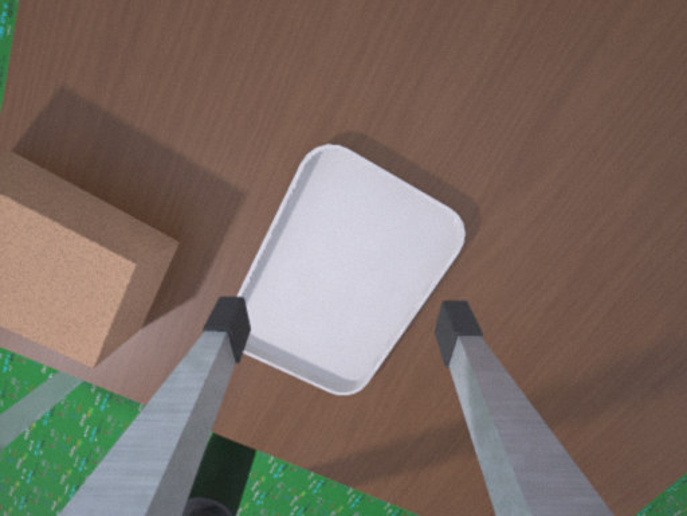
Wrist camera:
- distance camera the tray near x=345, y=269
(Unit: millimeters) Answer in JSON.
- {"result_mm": 349}
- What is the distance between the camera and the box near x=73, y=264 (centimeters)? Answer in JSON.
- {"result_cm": 27.5}
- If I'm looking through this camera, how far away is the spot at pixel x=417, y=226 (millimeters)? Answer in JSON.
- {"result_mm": 332}
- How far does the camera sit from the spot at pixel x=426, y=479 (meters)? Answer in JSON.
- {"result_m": 0.451}
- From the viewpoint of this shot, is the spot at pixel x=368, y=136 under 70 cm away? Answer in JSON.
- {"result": true}
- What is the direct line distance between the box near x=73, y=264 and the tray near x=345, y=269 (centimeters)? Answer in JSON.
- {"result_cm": 25.4}
